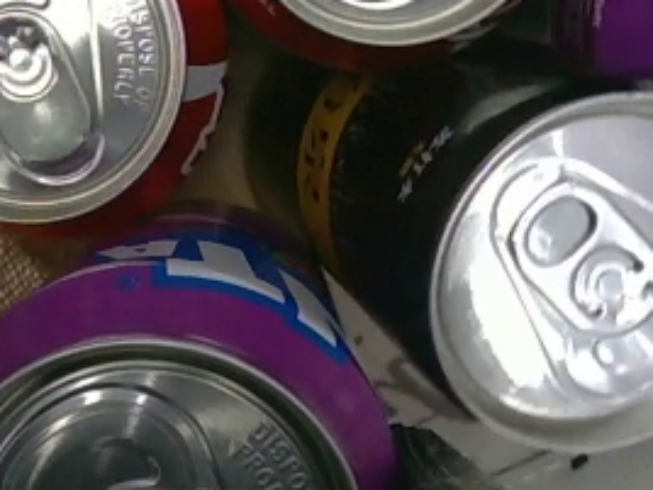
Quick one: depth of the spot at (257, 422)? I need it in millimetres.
112 millimetres
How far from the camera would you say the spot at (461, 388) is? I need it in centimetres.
14.2 centimetres
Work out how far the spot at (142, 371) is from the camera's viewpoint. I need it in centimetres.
11.0 centimetres
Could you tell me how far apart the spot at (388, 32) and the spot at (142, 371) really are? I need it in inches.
3.0 inches
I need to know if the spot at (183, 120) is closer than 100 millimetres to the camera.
nope
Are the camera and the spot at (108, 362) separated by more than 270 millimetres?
nope
